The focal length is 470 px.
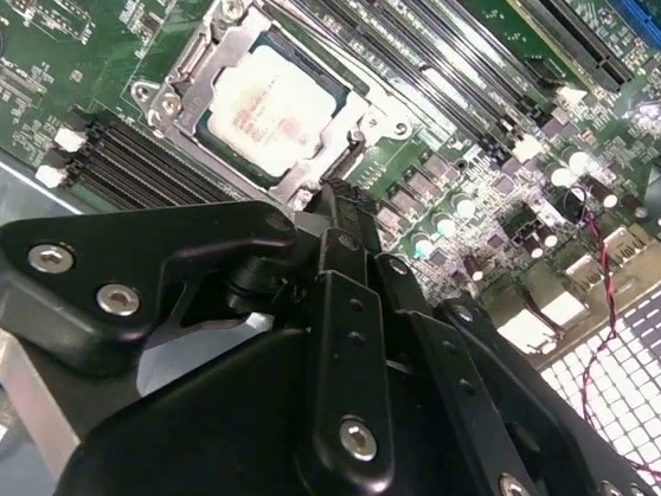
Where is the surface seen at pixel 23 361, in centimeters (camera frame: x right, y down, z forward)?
(-4.4, 1.6, 6.5)

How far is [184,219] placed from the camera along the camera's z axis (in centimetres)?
9.3

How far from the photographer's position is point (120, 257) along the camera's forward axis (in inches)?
2.99

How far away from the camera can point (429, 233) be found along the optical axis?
0.22m

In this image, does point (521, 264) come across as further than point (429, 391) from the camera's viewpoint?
Yes

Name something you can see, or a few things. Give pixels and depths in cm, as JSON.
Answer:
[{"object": "cpu", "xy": [271, 110], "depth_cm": 18.7}, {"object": "perforated panel", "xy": [633, 367], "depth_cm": 18.7}]

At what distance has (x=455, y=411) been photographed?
0.08 metres

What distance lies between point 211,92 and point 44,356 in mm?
141

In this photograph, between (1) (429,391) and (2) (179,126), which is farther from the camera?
(2) (179,126)

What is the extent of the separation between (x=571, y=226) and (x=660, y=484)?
0.11 metres

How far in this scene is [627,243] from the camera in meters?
0.21

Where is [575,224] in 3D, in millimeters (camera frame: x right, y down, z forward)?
(104, -10, 204)

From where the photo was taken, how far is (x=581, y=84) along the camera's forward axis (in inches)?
6.28

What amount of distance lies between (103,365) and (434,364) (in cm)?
5.6

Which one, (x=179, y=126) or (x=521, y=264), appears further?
(x=521, y=264)

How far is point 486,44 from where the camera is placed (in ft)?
0.59

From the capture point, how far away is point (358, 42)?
17.9 cm

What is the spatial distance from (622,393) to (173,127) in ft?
0.68
